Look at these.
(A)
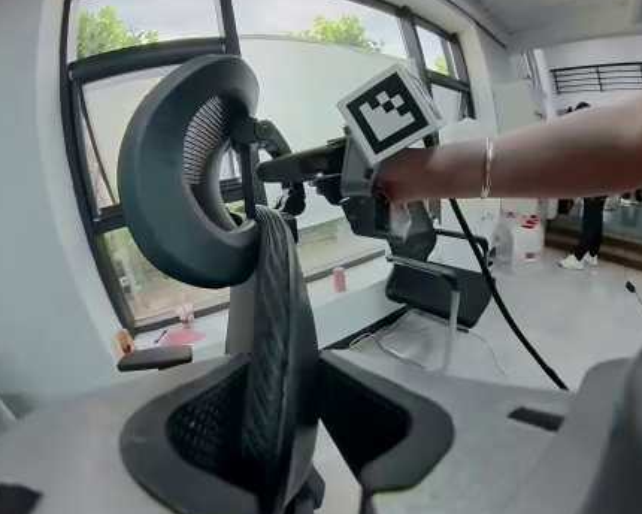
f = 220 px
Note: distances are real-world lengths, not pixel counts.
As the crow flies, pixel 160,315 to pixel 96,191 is 81.6 centimetres.
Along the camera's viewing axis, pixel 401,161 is 19.0 centimetres out.
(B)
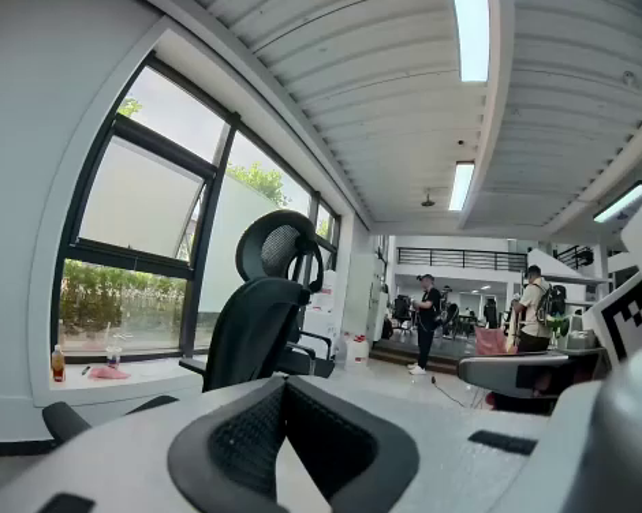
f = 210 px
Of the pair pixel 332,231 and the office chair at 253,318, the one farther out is pixel 332,231.
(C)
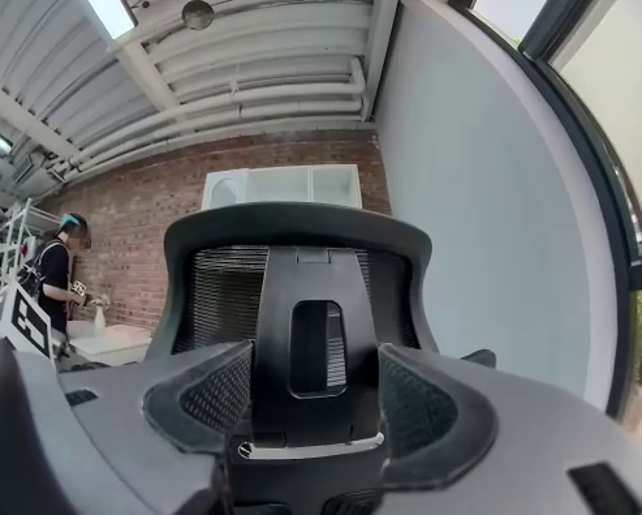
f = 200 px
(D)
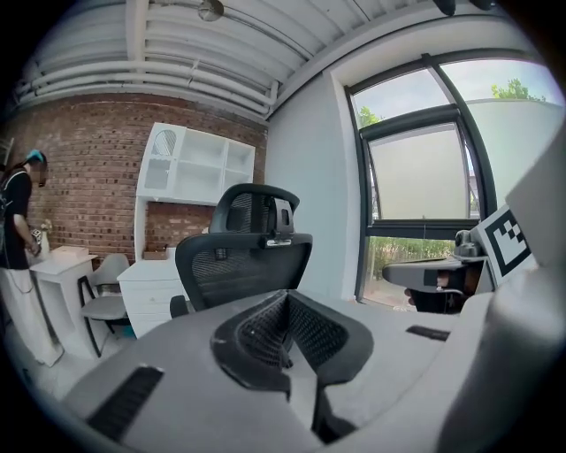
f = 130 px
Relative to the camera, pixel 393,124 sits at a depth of 74.1 centimetres.
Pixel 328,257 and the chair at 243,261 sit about 72.9 centimetres from each other.
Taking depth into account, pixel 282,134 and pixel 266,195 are 149.0 centimetres apart.
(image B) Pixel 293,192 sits 274.8 centimetres from the camera.
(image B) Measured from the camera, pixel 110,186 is 89.1 centimetres away.
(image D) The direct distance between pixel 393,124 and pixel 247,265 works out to 139.8 centimetres.
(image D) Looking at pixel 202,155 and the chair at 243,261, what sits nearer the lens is the chair at 243,261.
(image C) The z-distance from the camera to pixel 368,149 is 158.4 centimetres.
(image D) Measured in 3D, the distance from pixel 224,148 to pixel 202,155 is 25.7 centimetres.
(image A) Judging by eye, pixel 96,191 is 79.5 centimetres from the camera.
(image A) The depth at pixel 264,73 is 109.0 centimetres.
